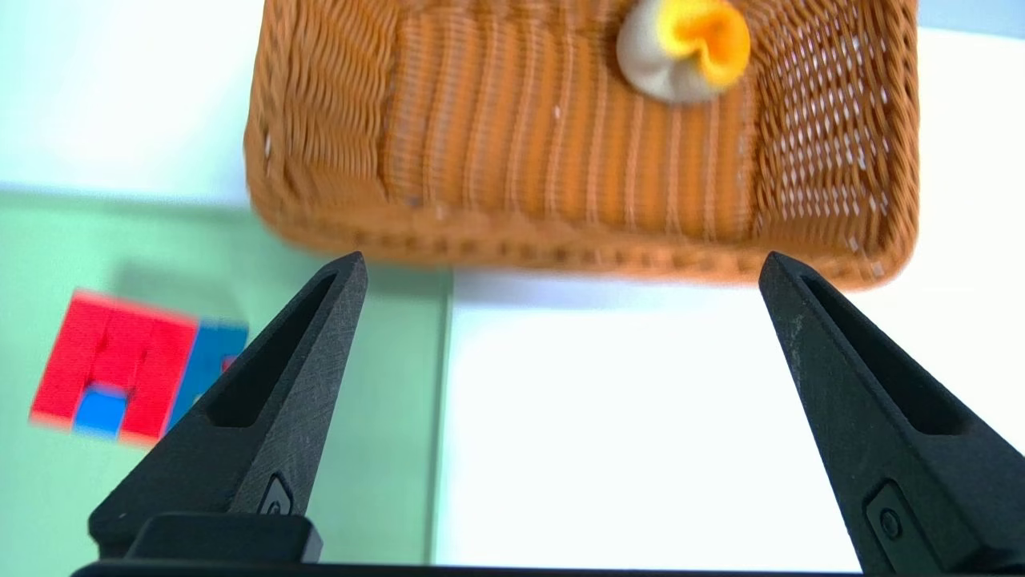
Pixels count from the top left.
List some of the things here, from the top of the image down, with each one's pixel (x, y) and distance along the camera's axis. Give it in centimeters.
- yellow and white toy: [671, 51]; 27.4 cm
- brown wicker basket: [501, 133]; 30.0 cm
- red and blue block: [122, 370]; 22.2 cm
- green mat: [371, 501]; 27.6 cm

